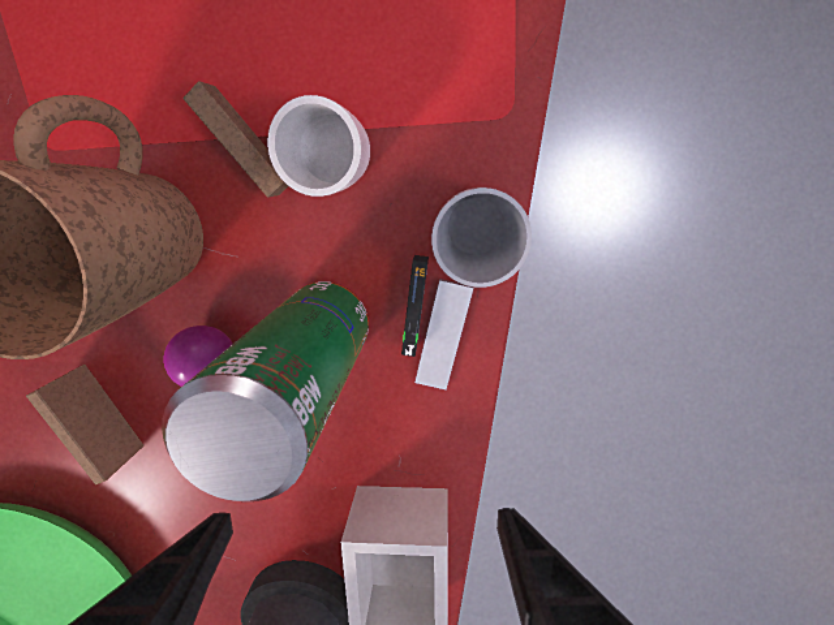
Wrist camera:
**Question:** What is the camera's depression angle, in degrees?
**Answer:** 71

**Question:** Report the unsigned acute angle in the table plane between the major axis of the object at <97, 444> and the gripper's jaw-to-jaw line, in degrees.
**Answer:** 65

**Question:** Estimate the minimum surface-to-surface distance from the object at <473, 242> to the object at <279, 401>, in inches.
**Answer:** 2

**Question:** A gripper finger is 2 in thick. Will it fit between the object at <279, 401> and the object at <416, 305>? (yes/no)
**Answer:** no

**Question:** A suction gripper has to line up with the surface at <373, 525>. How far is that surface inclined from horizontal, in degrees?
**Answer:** 90

